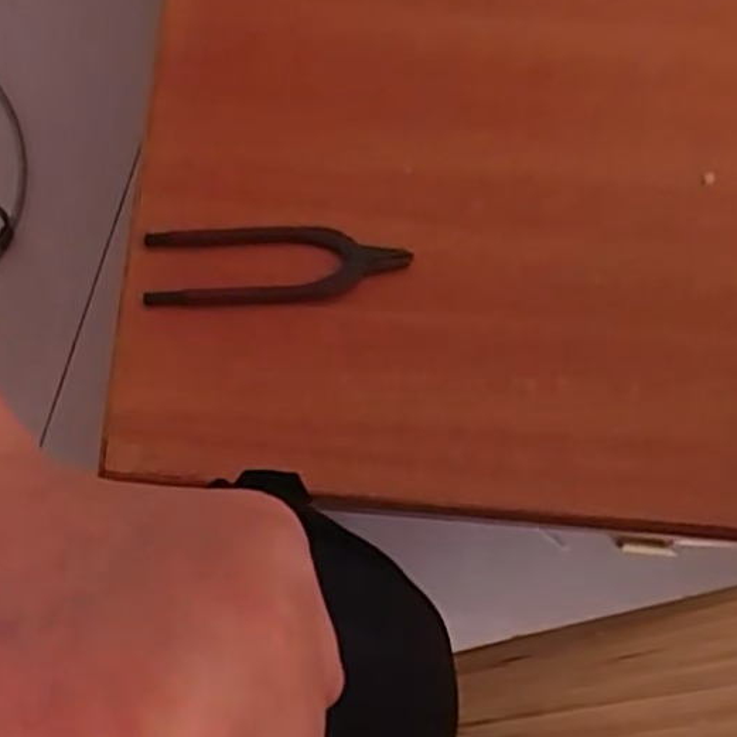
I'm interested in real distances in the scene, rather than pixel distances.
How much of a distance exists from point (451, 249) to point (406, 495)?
0.153m

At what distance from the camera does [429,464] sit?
477 millimetres

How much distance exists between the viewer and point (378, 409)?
486mm

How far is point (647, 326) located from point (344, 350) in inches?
6.78

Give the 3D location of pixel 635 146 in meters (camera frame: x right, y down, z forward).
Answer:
(0.154, -0.130, 0.578)

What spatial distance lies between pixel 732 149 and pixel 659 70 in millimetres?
70

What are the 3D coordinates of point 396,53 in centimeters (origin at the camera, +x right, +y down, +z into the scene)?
(1.1, -19.3, 57.2)

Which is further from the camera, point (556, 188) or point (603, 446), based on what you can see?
point (556, 188)

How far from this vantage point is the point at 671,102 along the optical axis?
59.7cm

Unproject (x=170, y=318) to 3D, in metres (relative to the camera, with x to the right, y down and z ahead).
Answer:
(-0.117, -0.028, 0.490)

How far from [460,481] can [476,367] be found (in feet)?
0.222

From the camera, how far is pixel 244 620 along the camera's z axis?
0.381ft

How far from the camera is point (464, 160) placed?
0.552 m

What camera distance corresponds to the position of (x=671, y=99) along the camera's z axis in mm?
598

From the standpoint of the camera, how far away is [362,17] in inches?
23.08

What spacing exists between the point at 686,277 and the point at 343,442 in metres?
0.224

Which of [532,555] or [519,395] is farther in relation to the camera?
[532,555]

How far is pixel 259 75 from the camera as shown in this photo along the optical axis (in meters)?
0.568

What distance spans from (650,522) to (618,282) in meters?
0.141

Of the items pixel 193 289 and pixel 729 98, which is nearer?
pixel 193 289

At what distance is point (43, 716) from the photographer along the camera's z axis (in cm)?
10.3

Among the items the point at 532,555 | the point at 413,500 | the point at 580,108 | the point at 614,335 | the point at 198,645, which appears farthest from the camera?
the point at 532,555

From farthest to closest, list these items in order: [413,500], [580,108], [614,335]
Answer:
1. [580,108]
2. [614,335]
3. [413,500]
